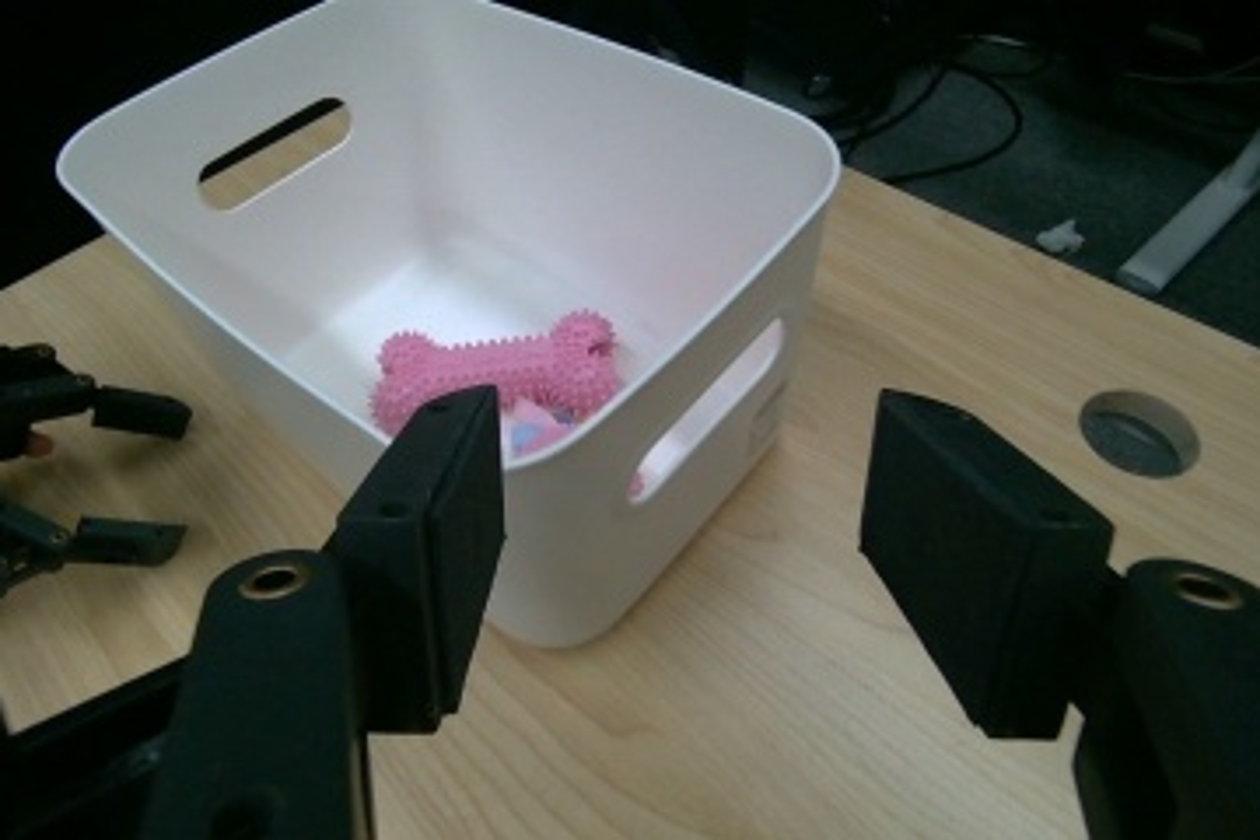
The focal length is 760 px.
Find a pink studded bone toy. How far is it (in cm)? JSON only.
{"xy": [547, 369], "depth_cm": 34.6}
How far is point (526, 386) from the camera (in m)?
0.345
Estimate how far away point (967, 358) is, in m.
0.378
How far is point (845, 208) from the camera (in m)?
0.455
